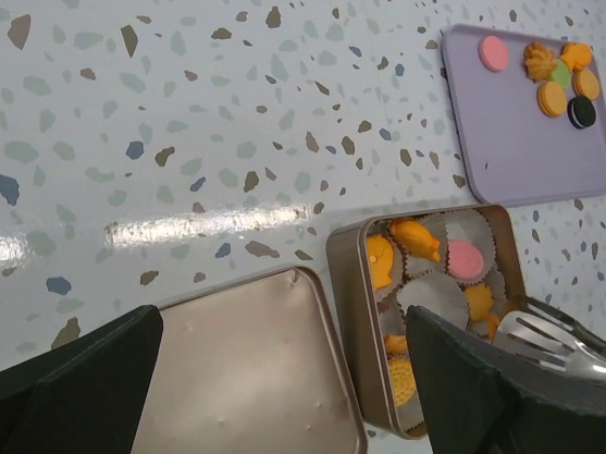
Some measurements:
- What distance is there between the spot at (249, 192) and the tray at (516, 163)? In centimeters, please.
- ~35.2 cm
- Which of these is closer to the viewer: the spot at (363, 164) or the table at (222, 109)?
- The table at (222, 109)
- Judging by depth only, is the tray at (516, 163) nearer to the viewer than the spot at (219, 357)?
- No
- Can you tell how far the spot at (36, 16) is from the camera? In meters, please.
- ~0.315 m
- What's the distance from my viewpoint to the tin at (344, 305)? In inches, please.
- ~14.6 in
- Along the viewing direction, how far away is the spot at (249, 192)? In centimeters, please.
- ~36.5 cm
